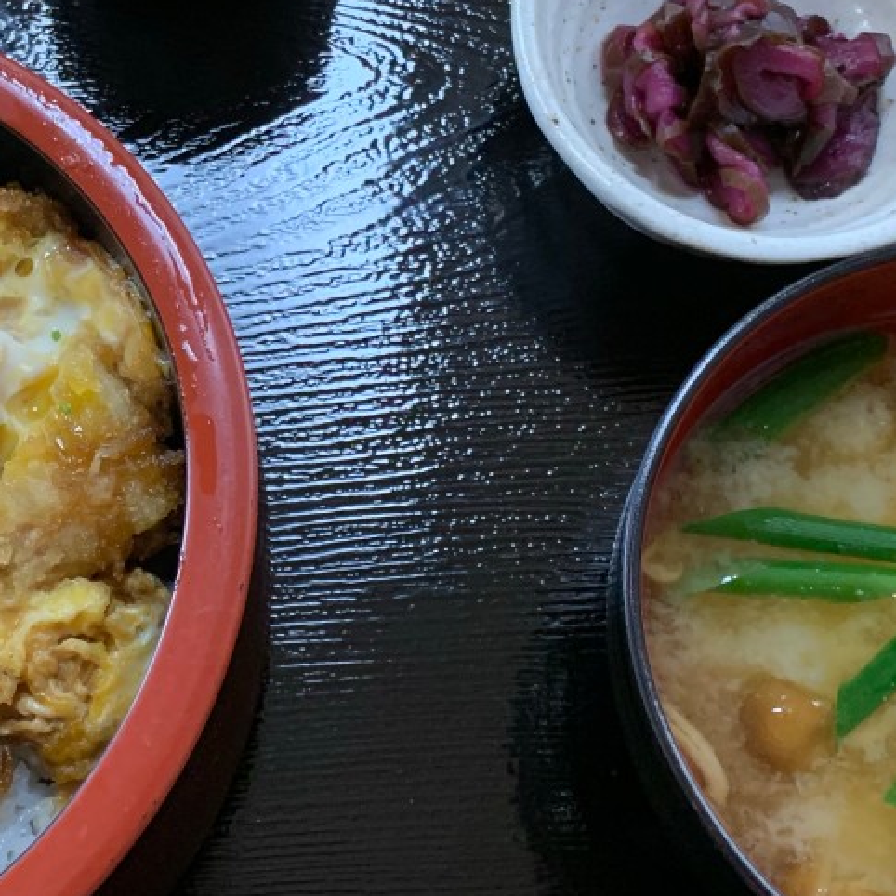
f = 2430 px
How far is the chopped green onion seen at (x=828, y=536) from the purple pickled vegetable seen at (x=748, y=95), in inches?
3.2
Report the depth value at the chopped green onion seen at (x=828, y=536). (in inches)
15.7
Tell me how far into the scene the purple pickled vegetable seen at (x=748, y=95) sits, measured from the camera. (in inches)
17.0
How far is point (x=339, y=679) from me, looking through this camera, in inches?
16.4
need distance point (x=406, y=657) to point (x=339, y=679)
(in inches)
0.5
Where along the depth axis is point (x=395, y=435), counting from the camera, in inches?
17.1
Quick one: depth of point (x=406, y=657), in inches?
16.5
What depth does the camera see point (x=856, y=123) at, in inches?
17.3
